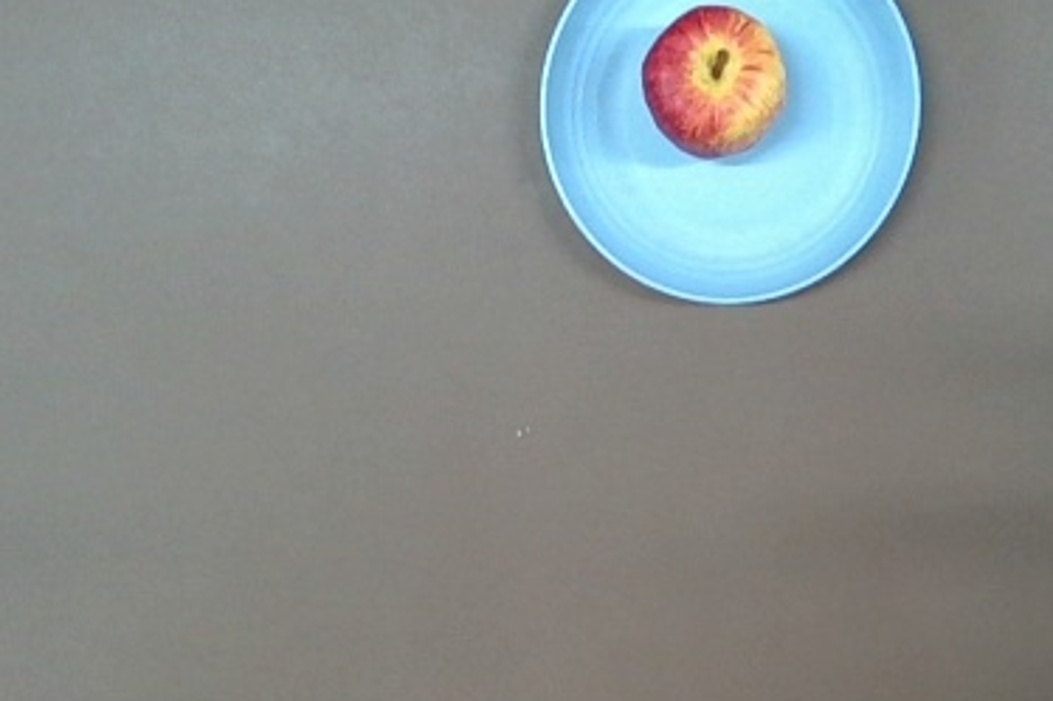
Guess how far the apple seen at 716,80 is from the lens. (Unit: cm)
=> 52.9
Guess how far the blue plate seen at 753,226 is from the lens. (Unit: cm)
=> 60.0
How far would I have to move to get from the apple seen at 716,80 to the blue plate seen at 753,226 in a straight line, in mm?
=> 93
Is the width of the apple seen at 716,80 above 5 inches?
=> no
